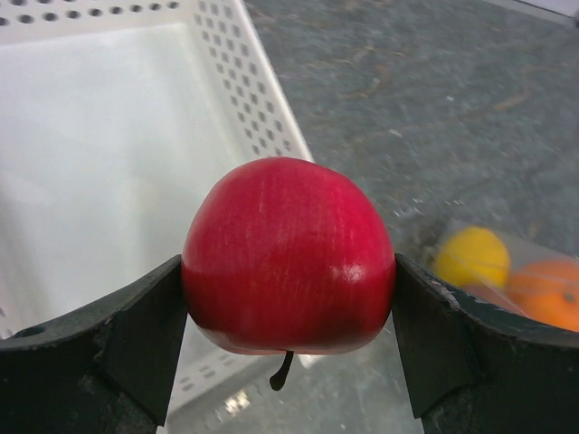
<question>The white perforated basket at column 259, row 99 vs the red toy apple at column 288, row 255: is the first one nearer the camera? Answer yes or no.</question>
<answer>No</answer>
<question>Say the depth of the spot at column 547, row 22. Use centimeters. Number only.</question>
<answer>56.1</answer>
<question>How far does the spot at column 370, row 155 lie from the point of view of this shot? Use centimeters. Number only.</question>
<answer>36.5</answer>
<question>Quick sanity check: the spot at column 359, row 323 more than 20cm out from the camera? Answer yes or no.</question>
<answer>No</answer>
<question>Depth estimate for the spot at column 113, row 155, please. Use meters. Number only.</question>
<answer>0.265</answer>
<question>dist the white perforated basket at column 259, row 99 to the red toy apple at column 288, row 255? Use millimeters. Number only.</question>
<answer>184</answer>
